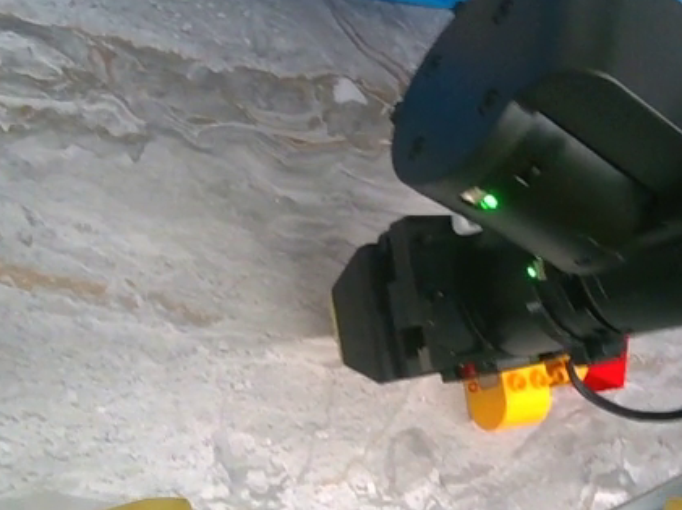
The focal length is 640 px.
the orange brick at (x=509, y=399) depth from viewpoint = 13.1 in
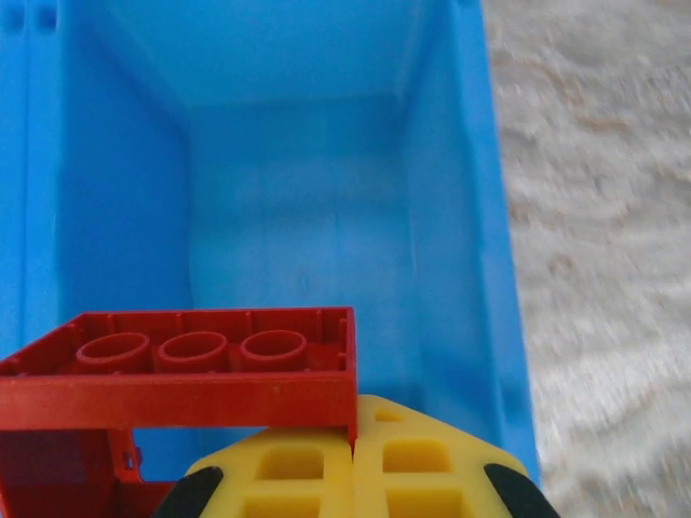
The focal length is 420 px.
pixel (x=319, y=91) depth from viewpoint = 9.5 in
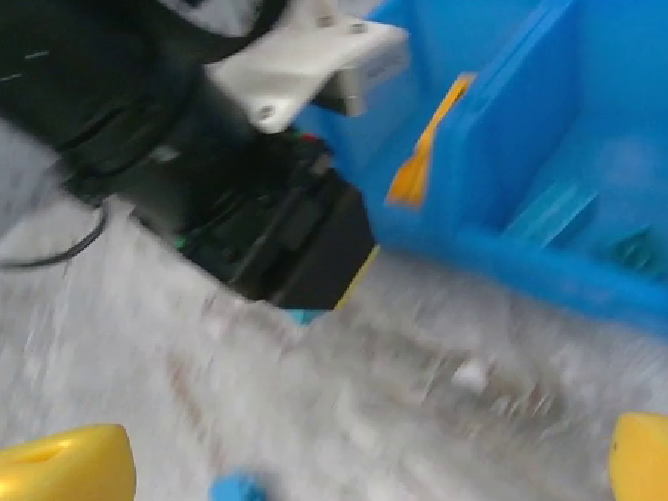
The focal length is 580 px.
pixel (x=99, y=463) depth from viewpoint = 3.4 in
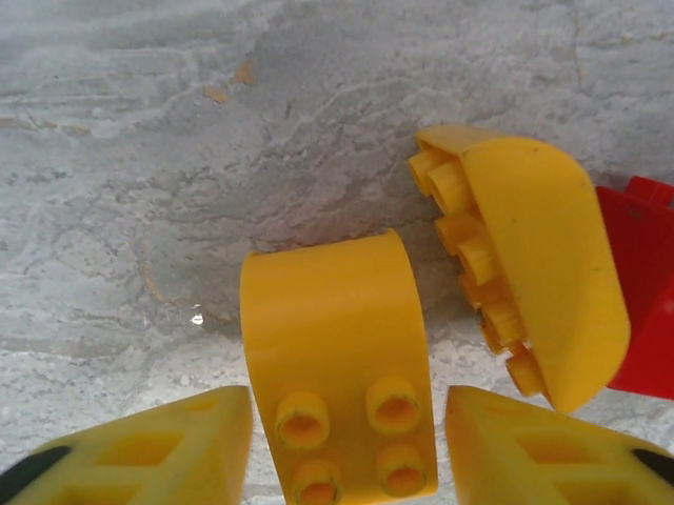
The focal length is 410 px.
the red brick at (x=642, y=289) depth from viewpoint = 3.3 in
